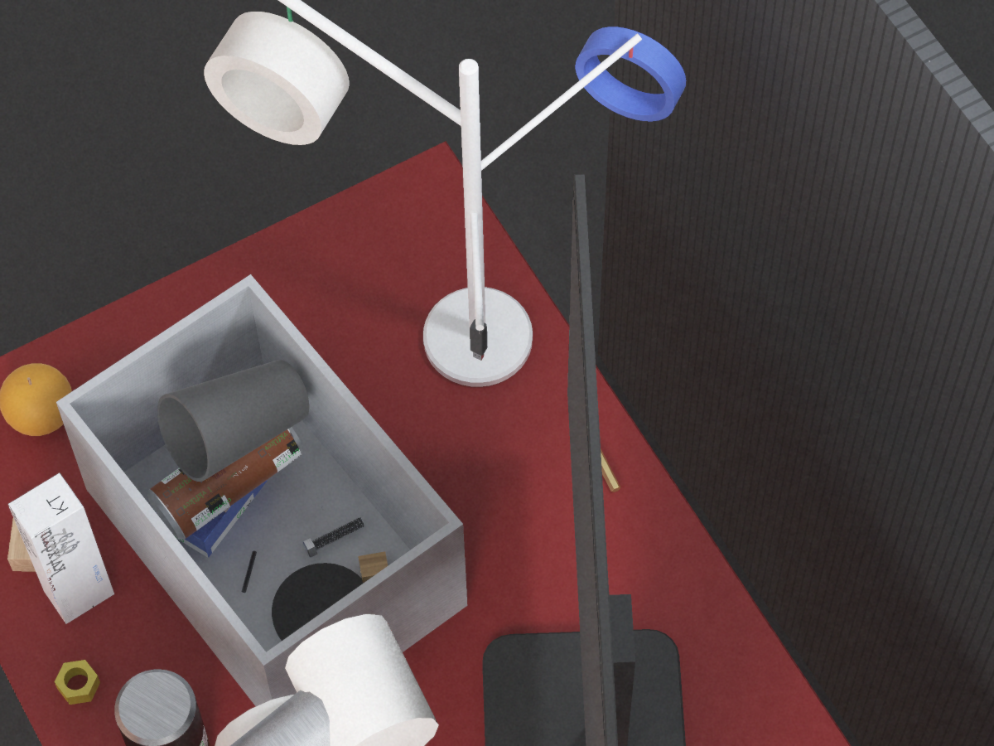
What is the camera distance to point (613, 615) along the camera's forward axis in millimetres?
1971

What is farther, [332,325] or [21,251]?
[21,251]

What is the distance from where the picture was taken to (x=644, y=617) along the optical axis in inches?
89.46

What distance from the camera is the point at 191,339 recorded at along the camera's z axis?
88.23 inches

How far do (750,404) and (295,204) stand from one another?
2.551 feet

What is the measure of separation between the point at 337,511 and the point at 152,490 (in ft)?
0.57

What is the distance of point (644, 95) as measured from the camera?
7.312ft

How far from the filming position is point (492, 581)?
2.29 meters

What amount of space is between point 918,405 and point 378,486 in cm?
47.4

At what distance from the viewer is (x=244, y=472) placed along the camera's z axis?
88.49 inches

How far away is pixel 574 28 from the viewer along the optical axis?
3.33 meters

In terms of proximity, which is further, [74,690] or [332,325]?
[332,325]

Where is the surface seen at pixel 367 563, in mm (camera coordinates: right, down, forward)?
(-113, 166, 2278)

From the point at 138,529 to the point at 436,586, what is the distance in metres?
0.26

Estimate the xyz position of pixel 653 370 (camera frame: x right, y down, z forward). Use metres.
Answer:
(0.176, -0.003, 2.932)

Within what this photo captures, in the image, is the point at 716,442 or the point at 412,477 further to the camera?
the point at 716,442

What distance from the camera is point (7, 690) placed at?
2915mm
